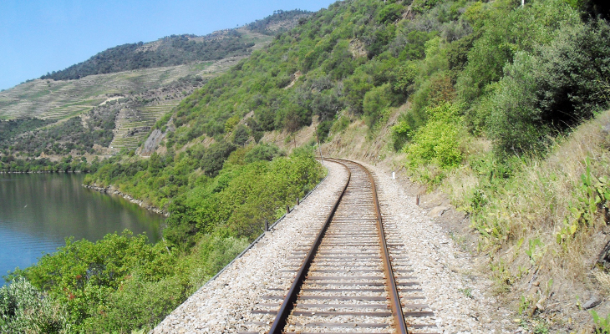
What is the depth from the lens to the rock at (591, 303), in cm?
405.1
